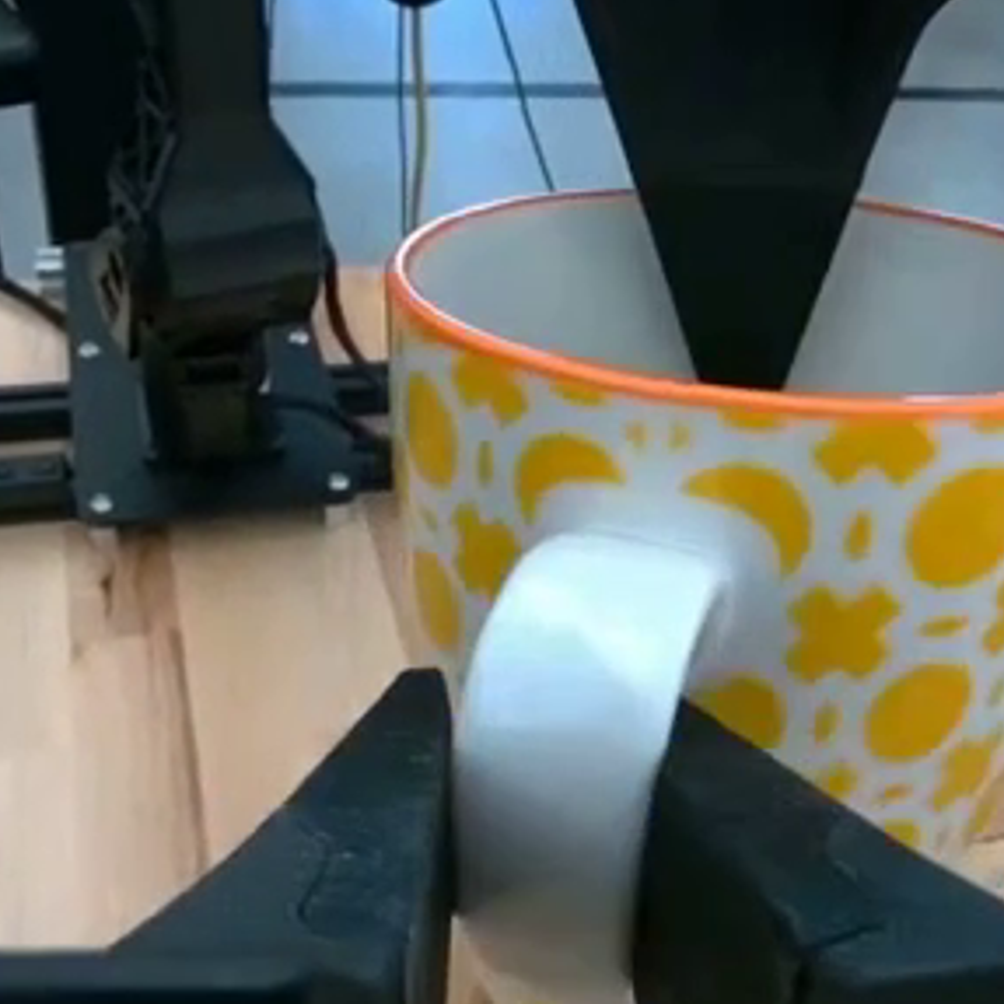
The maximum extent of the handle located at 582,662 is roughly 4 centimetres.
In this image, the depth of the yellow-dotted mug located at 799,557 is roughly 10 centimetres.
The z-distance from the camera to the handle located at 582,662 is 9 centimetres.
